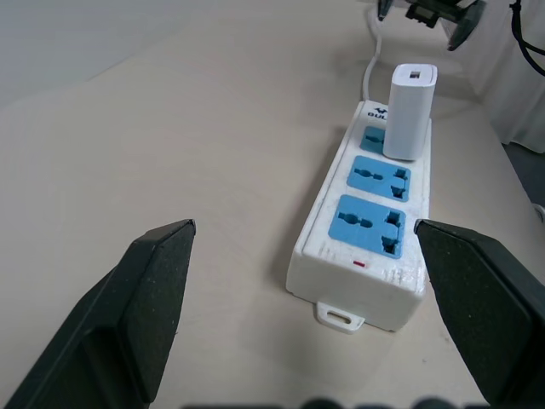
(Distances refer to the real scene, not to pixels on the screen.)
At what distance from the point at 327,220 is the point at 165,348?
9.9cm

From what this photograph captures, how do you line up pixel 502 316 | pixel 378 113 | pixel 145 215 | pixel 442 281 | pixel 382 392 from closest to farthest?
pixel 502 316, pixel 442 281, pixel 382 392, pixel 145 215, pixel 378 113

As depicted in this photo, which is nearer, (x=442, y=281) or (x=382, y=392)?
(x=442, y=281)

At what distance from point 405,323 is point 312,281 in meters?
0.045

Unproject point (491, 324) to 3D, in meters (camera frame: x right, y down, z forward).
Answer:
(0.045, 0.024, 0.067)

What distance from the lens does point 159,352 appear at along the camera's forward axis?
0.073 metres

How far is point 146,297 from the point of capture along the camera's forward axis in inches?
2.68

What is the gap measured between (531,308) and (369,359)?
9.9cm

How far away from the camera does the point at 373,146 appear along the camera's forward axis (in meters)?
0.208

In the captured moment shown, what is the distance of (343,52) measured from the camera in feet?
1.370

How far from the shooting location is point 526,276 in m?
0.066

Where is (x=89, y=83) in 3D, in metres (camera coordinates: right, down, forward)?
(-0.159, -0.105, 0.286)

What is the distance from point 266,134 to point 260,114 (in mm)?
30

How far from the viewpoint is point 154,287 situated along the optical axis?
0.236 feet

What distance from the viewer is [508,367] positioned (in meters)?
0.063

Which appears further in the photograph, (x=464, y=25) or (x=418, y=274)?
(x=464, y=25)

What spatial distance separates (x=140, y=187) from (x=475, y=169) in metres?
0.250

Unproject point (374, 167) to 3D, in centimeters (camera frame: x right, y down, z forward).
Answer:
(5.7, -2.2, 18.9)

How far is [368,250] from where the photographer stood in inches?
5.75

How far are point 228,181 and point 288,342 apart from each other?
108mm

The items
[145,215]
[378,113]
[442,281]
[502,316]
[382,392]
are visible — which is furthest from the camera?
[378,113]

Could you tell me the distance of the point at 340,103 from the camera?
0.315 metres
